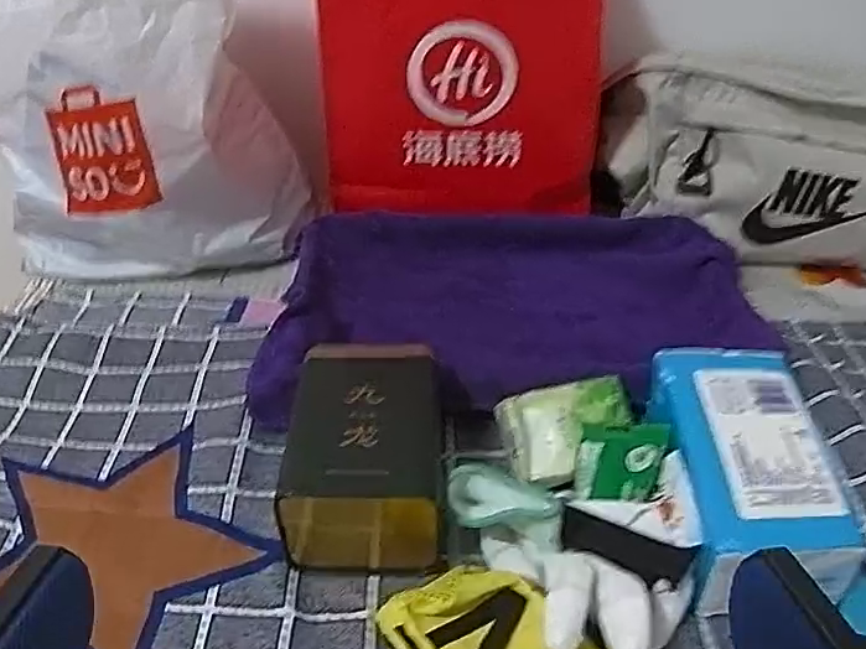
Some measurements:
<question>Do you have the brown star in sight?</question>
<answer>yep</answer>
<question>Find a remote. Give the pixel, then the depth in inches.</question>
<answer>This image doesn't seem to have a remote in it.</answer>
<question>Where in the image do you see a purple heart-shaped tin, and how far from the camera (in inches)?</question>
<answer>I can't answer that: there isn't a purple heart-shaped tin in the photo.</answer>
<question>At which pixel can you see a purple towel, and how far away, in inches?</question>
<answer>(513, 295), 23 in</answer>
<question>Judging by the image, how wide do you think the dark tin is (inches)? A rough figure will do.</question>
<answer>3 in</answer>
